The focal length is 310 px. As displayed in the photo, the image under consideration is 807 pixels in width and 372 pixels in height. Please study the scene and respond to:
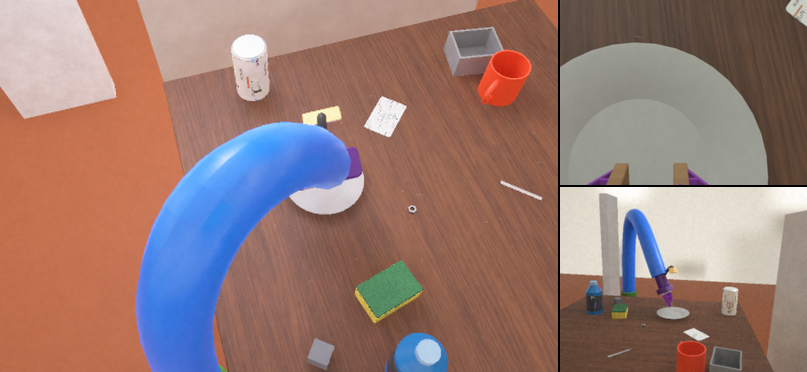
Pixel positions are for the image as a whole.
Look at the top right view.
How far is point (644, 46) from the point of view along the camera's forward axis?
0.603 ft

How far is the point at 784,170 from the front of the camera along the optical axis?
0.648 ft

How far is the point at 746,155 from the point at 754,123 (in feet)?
0.061

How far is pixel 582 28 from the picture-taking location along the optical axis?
0.641 feet

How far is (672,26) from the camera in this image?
0.208 m

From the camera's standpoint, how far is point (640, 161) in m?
0.178

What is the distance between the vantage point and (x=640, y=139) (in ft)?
0.594

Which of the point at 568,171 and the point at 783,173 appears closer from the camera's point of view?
the point at 568,171

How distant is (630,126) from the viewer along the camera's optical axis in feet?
0.596

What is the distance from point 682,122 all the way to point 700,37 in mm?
60

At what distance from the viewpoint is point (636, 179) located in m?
0.175

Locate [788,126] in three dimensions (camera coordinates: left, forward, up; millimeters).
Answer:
(-69, 206, -22)

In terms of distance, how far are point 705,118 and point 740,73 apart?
43 mm

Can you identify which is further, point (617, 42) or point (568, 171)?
point (617, 42)

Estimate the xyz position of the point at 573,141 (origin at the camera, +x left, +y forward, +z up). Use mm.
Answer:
(62, 173, -28)

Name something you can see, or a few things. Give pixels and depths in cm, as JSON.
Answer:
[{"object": "plate", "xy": [635, 122], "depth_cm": 18.3}]

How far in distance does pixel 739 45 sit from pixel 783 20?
0.132 feet
